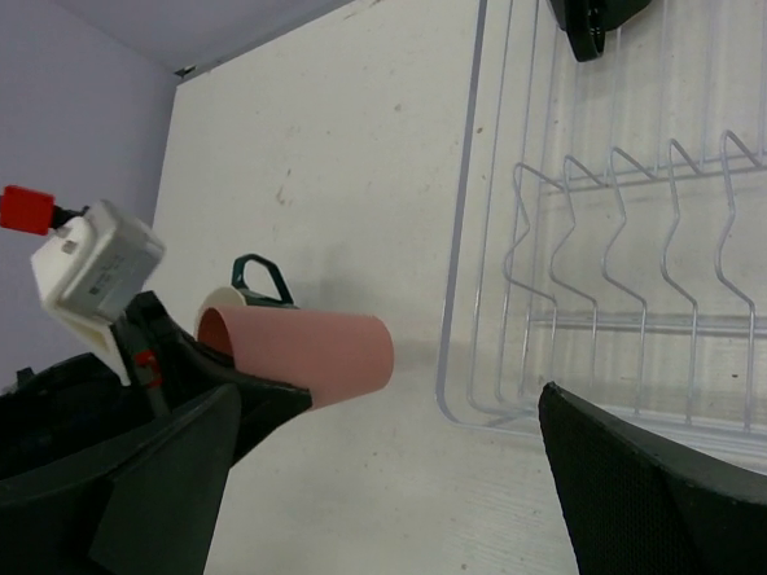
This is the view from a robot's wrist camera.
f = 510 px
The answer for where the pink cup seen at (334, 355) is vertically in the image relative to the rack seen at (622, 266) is down.
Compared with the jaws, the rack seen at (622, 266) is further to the right in the image.
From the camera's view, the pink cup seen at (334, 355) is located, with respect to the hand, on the left.
